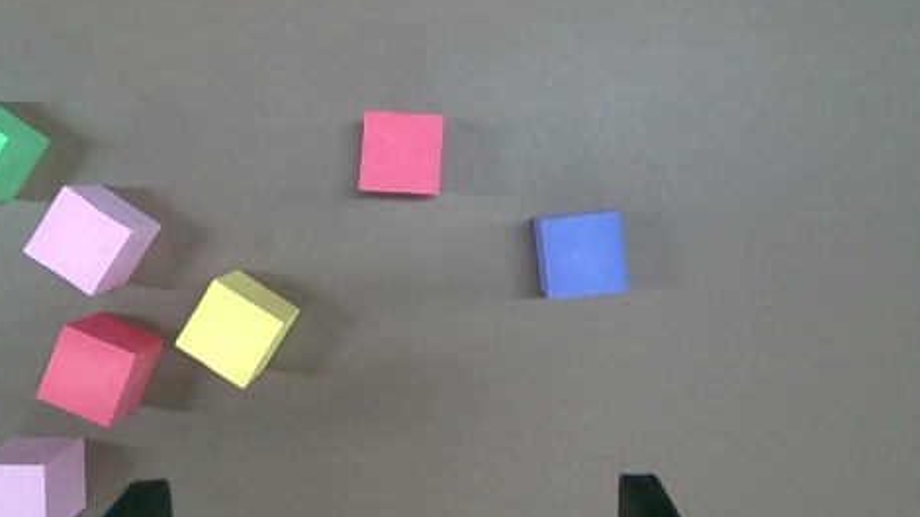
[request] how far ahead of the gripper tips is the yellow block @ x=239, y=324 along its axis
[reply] approximately 399 millimetres
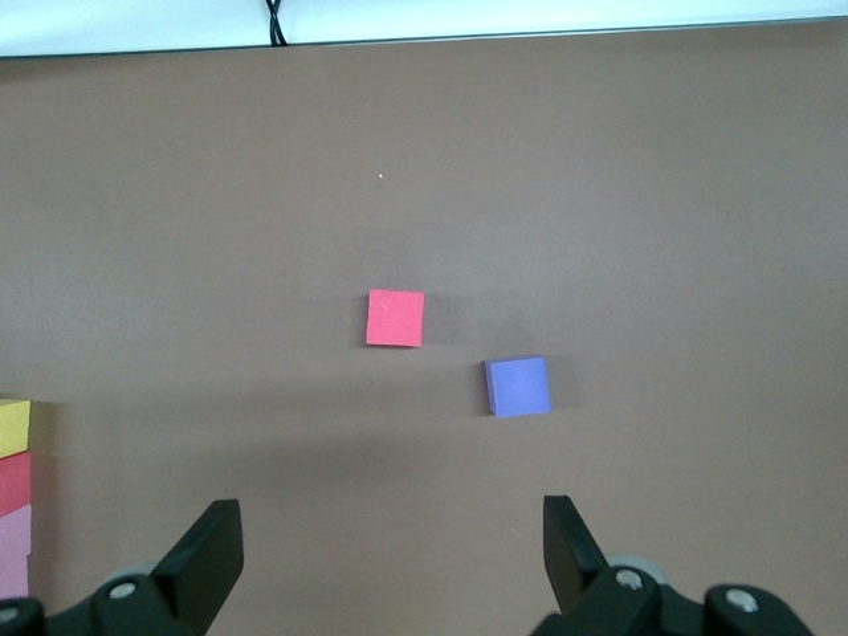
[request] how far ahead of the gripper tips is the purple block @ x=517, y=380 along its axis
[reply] approximately 386 millimetres
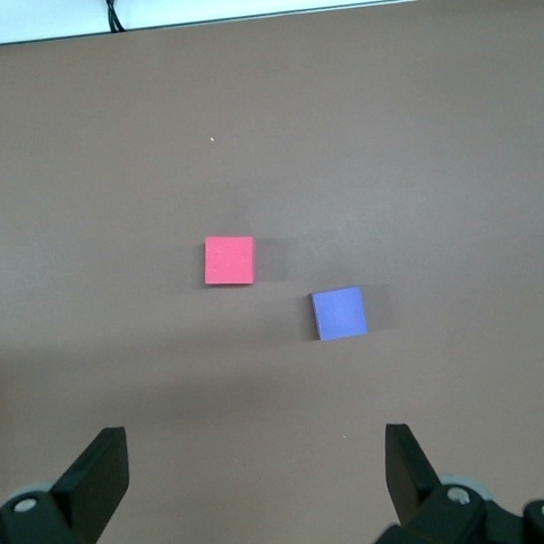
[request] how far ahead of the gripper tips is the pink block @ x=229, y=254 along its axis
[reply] approximately 394 millimetres
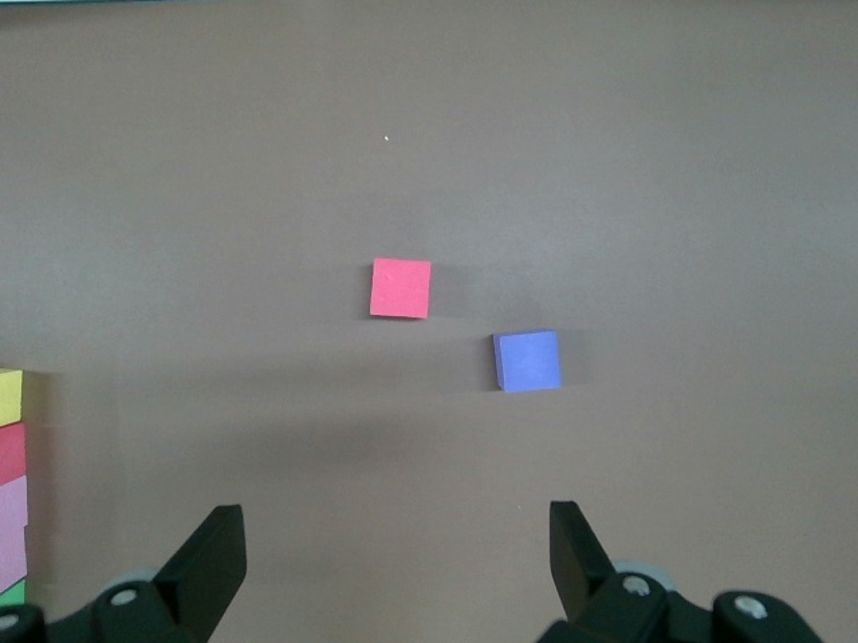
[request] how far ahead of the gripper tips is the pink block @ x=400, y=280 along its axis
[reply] approximately 382 millimetres
